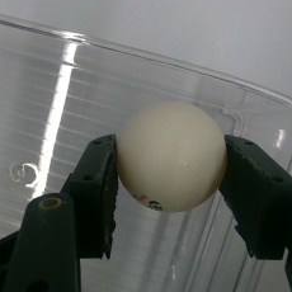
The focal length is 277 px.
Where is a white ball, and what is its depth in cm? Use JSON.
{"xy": [170, 155], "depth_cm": 7.6}
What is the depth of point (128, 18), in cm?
17.1
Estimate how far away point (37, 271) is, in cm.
4.7
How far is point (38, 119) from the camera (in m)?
0.181
